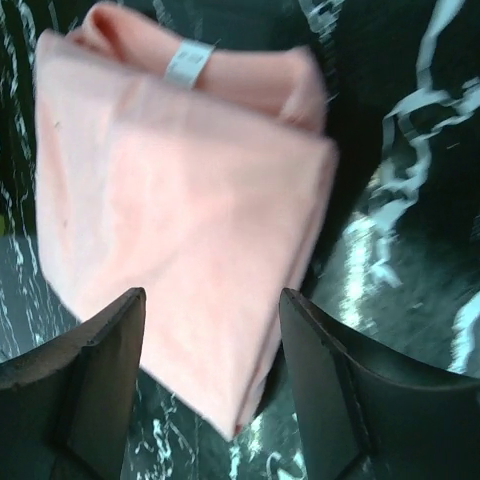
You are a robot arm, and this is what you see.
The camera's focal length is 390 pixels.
Distance the end effector must still advance to draw level with the peach cloth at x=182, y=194?
6.5 cm
Distance the end effector must still advance to draw level with the small white sewn-in label?
12.5 cm
Is the small white sewn-in label found on the right side of the jaws from the camera's view? Yes or no?
no
lateral delta fingertips to the peach cloth
1.5 cm left
